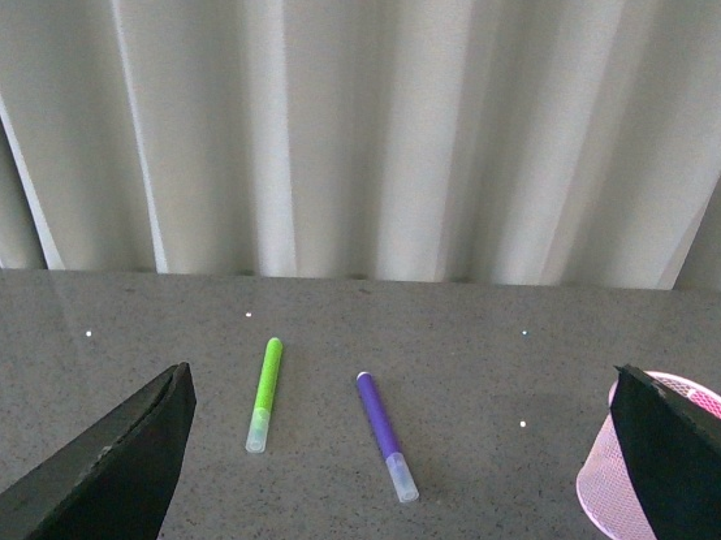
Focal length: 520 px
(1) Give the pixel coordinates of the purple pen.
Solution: column 387, row 433
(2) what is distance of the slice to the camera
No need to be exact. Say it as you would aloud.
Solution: no slice visible
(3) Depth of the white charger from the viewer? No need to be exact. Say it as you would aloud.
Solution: white charger not found
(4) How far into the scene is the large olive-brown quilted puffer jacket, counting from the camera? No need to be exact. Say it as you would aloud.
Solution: no large olive-brown quilted puffer jacket in view
